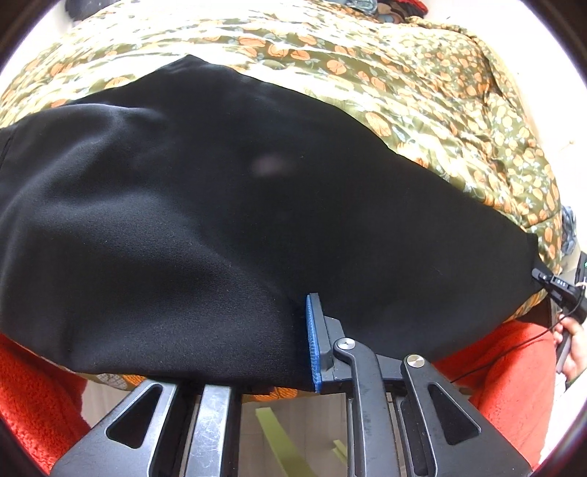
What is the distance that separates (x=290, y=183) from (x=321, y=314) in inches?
3.22

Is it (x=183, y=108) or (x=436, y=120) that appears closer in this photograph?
(x=183, y=108)

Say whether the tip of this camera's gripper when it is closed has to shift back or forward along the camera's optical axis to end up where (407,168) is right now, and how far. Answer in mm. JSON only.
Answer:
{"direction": "forward", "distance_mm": 54}

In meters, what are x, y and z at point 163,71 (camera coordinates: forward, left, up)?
(0.128, 0.109, 0.147)

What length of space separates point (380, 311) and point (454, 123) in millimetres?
525

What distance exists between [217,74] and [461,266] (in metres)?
0.274

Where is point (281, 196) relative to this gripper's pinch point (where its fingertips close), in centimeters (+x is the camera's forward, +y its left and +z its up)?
(0.6, 0.6, 6.3)

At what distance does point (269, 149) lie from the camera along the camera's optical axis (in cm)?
13.7

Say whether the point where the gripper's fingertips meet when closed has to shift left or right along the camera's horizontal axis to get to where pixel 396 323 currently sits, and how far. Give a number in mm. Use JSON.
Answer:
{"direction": "right", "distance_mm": 73}

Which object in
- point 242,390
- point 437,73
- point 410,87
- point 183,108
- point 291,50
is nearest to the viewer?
point 242,390

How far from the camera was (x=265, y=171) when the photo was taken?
0.444 ft

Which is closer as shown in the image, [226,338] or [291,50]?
[226,338]

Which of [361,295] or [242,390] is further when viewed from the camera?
[361,295]

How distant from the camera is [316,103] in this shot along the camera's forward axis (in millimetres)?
158

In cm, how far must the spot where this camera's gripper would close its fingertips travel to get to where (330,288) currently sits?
2.5

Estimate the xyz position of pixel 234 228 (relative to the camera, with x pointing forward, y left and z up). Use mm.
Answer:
(122, 31, 8)

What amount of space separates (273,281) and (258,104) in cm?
12.5

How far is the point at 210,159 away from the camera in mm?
128

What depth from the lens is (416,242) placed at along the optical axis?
164 millimetres

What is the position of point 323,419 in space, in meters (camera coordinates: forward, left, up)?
(0.468, -0.085, -0.470)

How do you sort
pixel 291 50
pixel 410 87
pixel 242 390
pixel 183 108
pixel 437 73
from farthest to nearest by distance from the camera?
1. pixel 437 73
2. pixel 410 87
3. pixel 291 50
4. pixel 183 108
5. pixel 242 390

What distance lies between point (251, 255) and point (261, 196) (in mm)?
37

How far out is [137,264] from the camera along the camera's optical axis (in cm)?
8.1

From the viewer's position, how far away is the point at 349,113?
218 mm

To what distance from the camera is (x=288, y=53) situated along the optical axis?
0.267m

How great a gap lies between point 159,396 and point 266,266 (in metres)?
0.085

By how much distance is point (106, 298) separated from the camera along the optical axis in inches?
2.83
